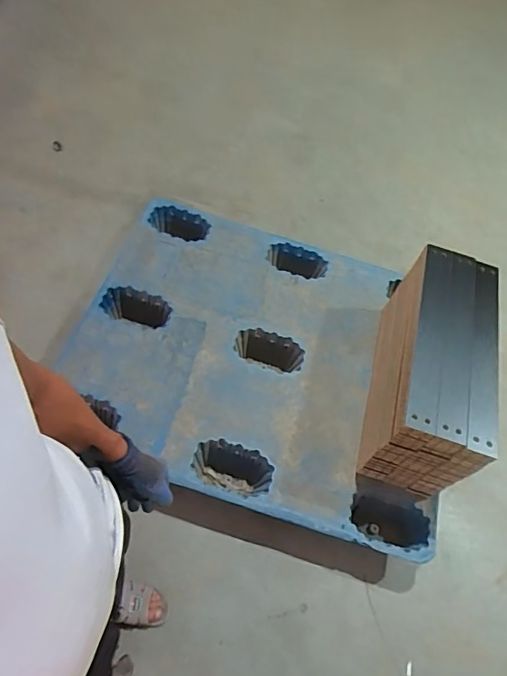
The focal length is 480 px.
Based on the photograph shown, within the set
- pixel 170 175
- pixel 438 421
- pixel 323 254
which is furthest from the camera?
pixel 170 175

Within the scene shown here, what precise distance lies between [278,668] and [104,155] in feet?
6.668

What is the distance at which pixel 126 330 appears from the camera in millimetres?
1564

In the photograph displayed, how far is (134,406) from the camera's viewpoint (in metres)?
1.442

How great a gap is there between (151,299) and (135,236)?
295 mm

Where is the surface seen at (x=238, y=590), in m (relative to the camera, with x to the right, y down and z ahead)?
(-0.043, 0.707, 1.336)

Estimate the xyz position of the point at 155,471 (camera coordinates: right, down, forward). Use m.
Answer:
(-0.151, 0.206, 0.734)

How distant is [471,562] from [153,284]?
52.71 inches

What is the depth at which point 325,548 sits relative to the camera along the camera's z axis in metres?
1.401

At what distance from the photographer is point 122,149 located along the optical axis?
2.131 metres

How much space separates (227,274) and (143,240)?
0.341 metres

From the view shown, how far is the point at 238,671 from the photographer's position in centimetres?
124.4

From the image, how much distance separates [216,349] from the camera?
5.043ft

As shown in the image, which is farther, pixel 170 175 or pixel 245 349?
pixel 170 175

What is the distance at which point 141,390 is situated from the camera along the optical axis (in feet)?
4.815

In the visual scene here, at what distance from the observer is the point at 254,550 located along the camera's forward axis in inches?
54.75

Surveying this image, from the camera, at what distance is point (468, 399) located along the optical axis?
117.4 centimetres

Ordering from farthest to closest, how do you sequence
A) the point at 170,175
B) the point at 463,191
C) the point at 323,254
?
the point at 463,191, the point at 170,175, the point at 323,254

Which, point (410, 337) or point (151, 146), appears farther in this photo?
point (151, 146)

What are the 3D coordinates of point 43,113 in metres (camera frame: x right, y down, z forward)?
(-0.934, -0.995, 2.119)

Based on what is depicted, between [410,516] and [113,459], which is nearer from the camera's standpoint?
[113,459]

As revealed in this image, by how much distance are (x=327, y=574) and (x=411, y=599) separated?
0.807 ft

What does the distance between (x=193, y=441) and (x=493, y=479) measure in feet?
3.182
